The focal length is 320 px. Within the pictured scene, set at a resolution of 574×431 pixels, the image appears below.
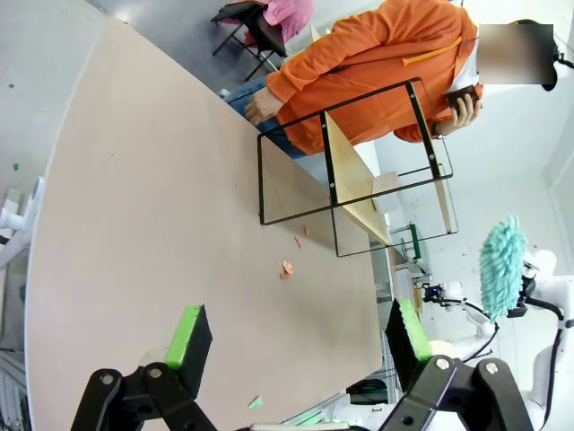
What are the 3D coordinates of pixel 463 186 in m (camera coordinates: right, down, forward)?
(2.023, -0.530, 3.468)

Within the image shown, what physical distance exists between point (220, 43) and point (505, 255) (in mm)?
2568

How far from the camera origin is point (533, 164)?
2.943 meters

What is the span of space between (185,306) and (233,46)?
268.2cm

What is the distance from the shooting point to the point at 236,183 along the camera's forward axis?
1.866 feet

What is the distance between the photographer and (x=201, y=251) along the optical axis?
1.488ft

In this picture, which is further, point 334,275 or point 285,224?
point 334,275

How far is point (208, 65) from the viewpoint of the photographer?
2.071 meters

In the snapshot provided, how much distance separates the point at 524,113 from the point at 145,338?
3320mm

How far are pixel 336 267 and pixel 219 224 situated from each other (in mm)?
511

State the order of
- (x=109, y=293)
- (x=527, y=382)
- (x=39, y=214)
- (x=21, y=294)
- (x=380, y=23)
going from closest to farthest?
(x=39, y=214)
(x=109, y=293)
(x=380, y=23)
(x=21, y=294)
(x=527, y=382)

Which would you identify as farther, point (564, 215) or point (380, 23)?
point (564, 215)

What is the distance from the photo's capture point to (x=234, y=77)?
2349 millimetres

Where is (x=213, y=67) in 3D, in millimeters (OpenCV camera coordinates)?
(-583, -1198, 2127)

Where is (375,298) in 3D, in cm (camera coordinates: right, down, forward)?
(33.0, 27.1, 125.3)

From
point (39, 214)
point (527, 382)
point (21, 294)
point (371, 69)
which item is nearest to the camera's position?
point (39, 214)

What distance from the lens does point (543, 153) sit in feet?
9.021

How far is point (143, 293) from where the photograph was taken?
34.7 cm

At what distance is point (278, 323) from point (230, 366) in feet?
0.516

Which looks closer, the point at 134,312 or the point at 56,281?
the point at 56,281

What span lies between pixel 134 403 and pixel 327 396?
2.329 ft

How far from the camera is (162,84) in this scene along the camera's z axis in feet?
1.450

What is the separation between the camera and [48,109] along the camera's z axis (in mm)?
953
